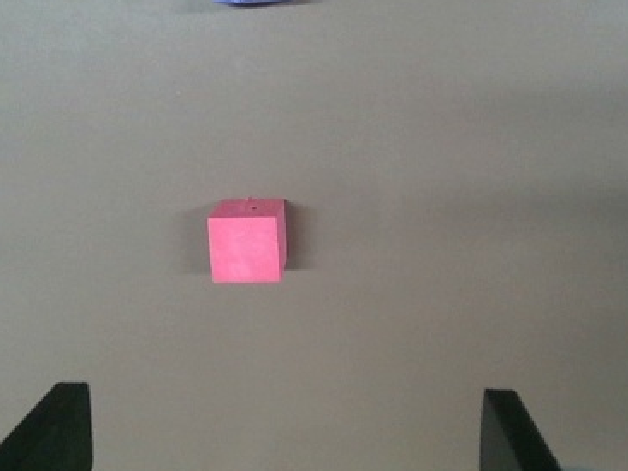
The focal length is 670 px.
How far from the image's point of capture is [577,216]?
24.16 inches

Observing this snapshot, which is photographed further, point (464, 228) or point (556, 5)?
point (464, 228)

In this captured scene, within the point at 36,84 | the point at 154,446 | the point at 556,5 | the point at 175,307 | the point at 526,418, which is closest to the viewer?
the point at 526,418

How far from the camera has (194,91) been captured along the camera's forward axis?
0.599m

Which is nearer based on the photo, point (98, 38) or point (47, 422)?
point (47, 422)

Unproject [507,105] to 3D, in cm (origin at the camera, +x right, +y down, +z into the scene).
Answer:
(17.4, -11.8, 58.6)

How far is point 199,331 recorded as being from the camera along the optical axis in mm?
671

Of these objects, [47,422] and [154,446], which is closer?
[47,422]

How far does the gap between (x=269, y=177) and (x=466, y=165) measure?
0.599 ft

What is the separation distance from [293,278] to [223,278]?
0.083m

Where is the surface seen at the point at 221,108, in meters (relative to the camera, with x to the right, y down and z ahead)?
(-0.085, -0.117, 0.602)

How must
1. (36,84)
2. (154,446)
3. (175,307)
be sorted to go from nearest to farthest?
(36,84) < (175,307) < (154,446)

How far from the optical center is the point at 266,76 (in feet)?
1.938

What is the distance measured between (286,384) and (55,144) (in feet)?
1.063

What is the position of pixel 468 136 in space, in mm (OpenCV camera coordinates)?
(140, -91, 597)

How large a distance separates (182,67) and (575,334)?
453 millimetres

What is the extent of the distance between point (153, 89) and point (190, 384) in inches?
11.71

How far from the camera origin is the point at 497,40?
570mm

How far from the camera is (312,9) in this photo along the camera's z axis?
1.872 ft

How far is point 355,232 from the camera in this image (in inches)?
24.83

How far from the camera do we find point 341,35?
576mm

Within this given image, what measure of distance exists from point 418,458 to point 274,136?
362mm

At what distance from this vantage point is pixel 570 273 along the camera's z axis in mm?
631
